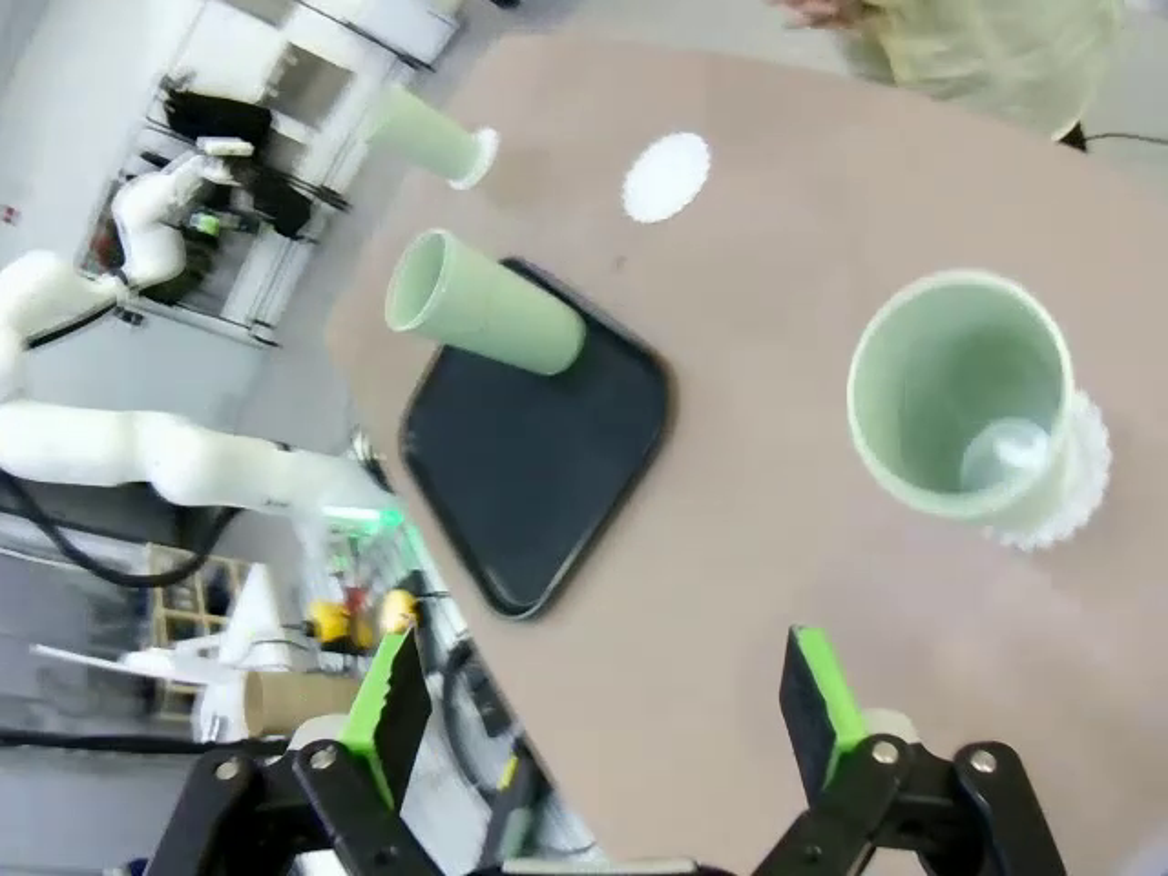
What does the cup located at (451, 296) measure lengthwise? Use a full sentence. The object referred to as the cup located at (451, 296) is roughly 0.174m long.
how wide is the cup located at (451, 296), more than 0.1m? Return a boolean. False
